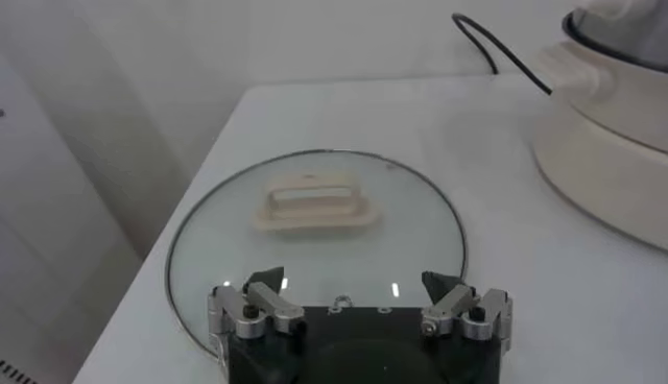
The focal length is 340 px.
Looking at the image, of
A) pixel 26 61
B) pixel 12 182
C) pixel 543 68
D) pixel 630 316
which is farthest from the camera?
pixel 26 61

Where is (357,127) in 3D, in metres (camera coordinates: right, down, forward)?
(0.031, -0.095, 0.500)

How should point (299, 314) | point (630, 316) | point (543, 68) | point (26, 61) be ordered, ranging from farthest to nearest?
point (26, 61) → point (543, 68) → point (630, 316) → point (299, 314)

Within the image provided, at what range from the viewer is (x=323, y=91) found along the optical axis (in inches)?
23.68

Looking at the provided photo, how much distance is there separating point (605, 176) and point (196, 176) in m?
0.437

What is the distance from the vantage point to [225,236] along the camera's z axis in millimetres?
338

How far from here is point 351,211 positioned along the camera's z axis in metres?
0.309

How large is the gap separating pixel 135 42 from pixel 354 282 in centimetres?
57.8

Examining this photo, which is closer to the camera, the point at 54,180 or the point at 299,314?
the point at 299,314

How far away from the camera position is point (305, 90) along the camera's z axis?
2.000ft

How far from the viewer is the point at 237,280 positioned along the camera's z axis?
29.6 centimetres

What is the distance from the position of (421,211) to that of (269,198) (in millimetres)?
154

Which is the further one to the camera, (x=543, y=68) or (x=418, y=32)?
(x=418, y=32)

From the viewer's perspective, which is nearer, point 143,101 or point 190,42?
point 190,42

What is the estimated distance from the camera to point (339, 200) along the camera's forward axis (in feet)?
1.018

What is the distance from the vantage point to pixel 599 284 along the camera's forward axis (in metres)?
0.282

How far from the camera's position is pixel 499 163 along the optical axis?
41.7 cm

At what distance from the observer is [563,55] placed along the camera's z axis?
1.020 ft

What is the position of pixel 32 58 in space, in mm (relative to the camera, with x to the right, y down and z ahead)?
(-541, -240, 608)

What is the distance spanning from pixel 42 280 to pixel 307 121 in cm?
48.3

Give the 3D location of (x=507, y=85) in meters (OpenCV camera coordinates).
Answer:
(0.294, -0.185, 0.583)

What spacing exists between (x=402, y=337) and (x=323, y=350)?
0.114ft

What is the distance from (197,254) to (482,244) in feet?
0.880
